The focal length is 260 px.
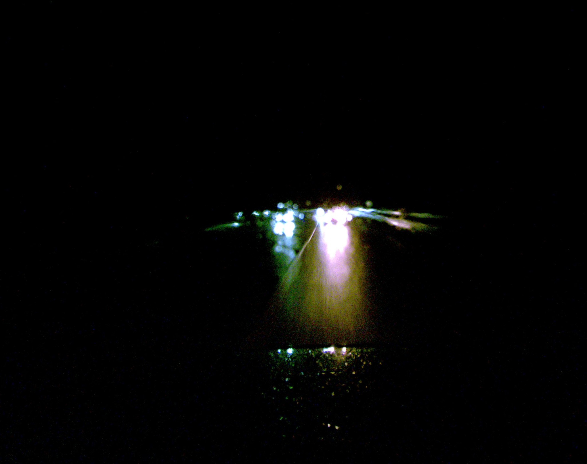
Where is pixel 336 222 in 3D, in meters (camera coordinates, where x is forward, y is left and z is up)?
(27.14, -4.48, 1.01)

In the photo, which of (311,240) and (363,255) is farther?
(311,240)

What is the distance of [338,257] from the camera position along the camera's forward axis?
29.9ft

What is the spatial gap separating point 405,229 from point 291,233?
8.74 metres

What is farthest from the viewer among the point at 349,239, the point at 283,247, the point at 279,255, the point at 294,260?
the point at 349,239

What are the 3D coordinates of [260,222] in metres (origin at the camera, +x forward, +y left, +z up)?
(40.33, 5.00, 1.44)

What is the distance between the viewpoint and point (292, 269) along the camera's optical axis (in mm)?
7665

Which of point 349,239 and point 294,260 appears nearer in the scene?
point 294,260

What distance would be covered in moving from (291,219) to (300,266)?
30140 mm

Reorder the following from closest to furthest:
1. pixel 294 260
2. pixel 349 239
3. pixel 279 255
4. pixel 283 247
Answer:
pixel 294 260
pixel 279 255
pixel 283 247
pixel 349 239

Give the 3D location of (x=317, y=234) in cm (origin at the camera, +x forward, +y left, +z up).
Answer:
(1678, -153, -17)

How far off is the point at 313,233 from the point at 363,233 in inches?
131

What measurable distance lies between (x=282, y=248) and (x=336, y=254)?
3059 mm

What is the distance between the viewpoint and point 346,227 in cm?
2148

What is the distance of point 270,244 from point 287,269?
6.13 meters

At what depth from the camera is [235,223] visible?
31149 mm

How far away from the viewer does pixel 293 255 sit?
32.6 ft

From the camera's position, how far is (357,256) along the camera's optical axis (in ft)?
30.0

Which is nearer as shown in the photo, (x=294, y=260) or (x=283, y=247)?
(x=294, y=260)

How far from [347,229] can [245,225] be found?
58.1 ft

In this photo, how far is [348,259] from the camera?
28.6ft

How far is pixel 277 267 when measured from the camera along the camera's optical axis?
8.00 m

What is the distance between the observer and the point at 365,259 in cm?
844
